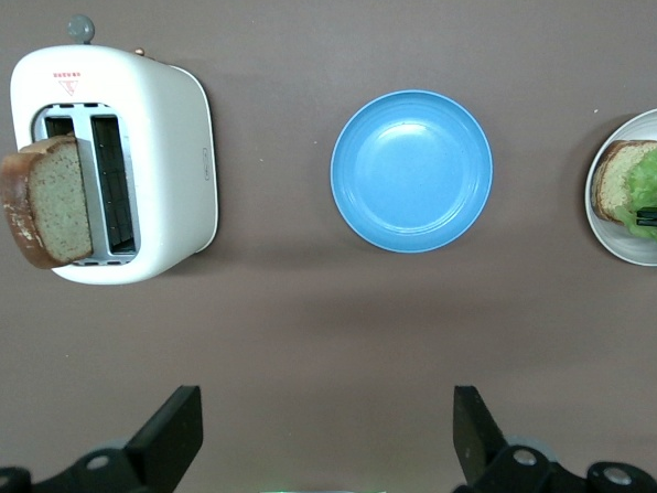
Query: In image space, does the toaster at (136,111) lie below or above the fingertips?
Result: above
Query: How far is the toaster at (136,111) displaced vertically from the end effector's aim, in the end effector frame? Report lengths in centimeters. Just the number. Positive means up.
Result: 15.2
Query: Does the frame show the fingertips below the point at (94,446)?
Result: no
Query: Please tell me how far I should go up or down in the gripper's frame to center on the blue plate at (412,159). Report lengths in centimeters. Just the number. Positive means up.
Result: 12.2
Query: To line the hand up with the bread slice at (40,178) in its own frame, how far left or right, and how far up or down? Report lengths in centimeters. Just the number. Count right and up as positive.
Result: [-24.3, 9.1]
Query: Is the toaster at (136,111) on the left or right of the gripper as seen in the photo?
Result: left
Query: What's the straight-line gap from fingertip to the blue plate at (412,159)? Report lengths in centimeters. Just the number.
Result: 41.4
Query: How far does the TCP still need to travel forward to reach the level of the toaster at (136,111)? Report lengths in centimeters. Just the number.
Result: 23.1
